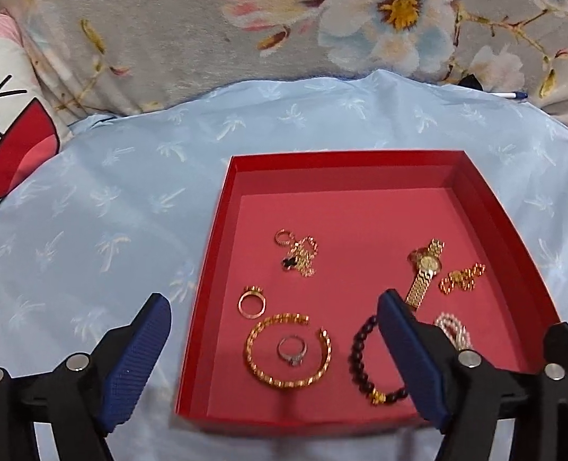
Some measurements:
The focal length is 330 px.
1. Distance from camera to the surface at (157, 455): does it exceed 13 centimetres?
yes
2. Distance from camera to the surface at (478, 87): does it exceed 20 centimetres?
yes
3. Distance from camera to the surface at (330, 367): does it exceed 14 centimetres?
yes
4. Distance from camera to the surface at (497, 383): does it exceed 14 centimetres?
no
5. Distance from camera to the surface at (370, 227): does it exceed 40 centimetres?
no
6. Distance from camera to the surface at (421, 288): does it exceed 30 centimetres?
no
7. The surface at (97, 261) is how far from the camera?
28.3 centimetres
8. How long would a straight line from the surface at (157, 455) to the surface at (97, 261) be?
19.6 centimetres
